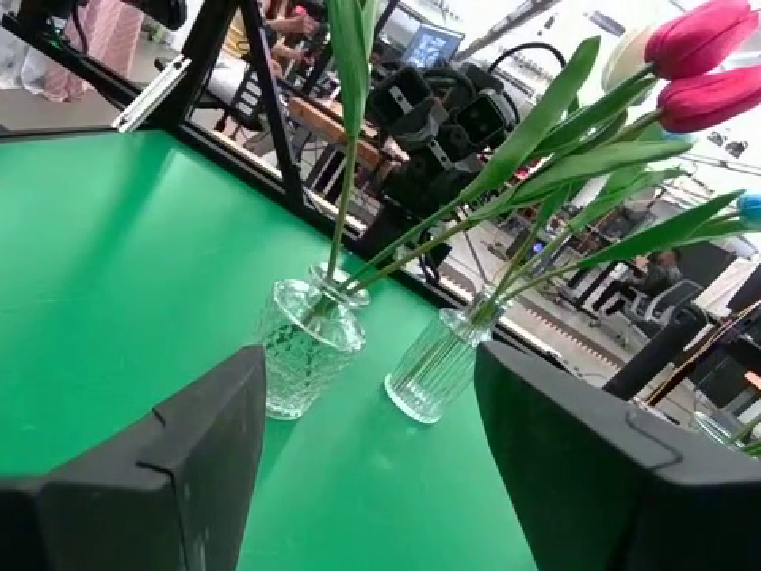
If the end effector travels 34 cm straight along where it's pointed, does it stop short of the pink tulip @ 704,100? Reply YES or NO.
NO.
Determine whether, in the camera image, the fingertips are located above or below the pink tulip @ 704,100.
Below.
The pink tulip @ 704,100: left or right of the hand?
Right.
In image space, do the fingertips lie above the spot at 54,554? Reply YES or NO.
YES.
